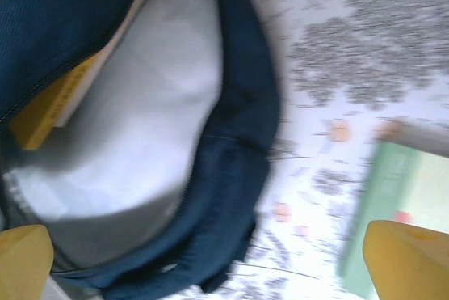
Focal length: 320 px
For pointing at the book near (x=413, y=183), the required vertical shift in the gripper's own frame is down.
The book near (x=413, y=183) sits 13.6 cm from the gripper's fingertips.
